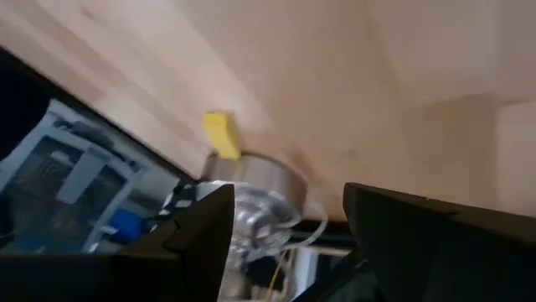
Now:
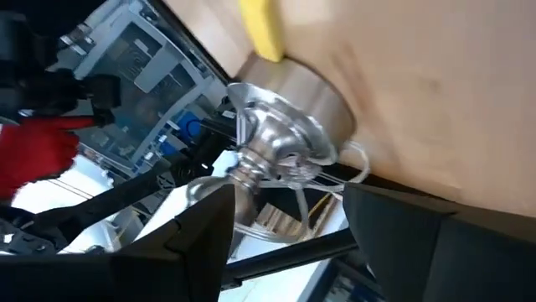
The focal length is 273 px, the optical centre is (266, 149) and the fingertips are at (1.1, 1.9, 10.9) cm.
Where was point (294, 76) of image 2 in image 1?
[252, 166]
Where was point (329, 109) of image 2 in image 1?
[283, 182]
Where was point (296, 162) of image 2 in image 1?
[269, 231]
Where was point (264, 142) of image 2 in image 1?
[240, 222]
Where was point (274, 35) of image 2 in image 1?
[234, 142]
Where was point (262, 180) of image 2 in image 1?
[248, 255]
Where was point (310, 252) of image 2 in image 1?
out of view
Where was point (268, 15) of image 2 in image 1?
[229, 130]
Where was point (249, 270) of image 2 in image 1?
out of view
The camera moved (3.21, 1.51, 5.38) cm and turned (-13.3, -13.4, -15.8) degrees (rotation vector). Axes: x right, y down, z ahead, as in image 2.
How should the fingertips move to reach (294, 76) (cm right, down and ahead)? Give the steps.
Same point in image 1: (252, 166)
Lens distortion: small
With the camera's turn undone = (252, 166) rotated by (13.3, 13.4, 15.8) degrees = (321, 107)
Disparity in y = 107 − 76 = 31 px
Pixels from centre = 107 − 149 = -42 px
Depth = (focal length × move down − pixels from centre × move ahead) / disparity = (273 × 1.51 − (-42) × 5.38) / 31 = (412.23 − (-225.96)) / 31 = 638.19 / 31 = 20.6 cm
Right of the camera = (x − centre x) × depth / focal length = (294 − 266) × 20.6 / 273 = 2.1 cm
Down from the camera = (y − centre y) × depth / focal length = (76 − 149) × 20.6 / 273 = -5.5 cm
From the fingertips = (right, down, depth) − fingertips = (2.1, -5.5, 20.6) − (1.1, 1.9, 10.9) = (1.0, -7.4, 9.7) cm
Would closing now pinch that exact spot? no
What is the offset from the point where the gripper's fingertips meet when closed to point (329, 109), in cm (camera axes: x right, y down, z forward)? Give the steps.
Same point in image 1: (283, 182)
Lens distortion: small
With the camera's turn undone = (283, 182) rotated by (13.3, 13.4, 15.8) degrees = (347, 132)
Disparity in y = 132 − 109 = 23 px
Pixels from centre = 132 − 149 = -17 px
Depth = (focal length × move down − pixels from centre × move ahead) / disparity = (273 × 1.51 − (-17) × 5.38) / 23 = (412.23 − (-91.46)) / 23 = 503.69 / 23 = 21.9 cm
Right of the camera = (x − centre x) × depth / focal length = (329 − 266) × 21.9 / 273 = 5.1 cm
Down from the camera = (y − centre y) × depth / focal length = (109 − 149) × 21.9 / 273 = -3.2 cm
From the fingertips = (right, down, depth) − fingertips = (5.1, -3.2, 21.9) − (1.1, 1.9, 10.9) = (4.0, -5.1, 11.0) cm
Would closing now pinch that exact spot? no
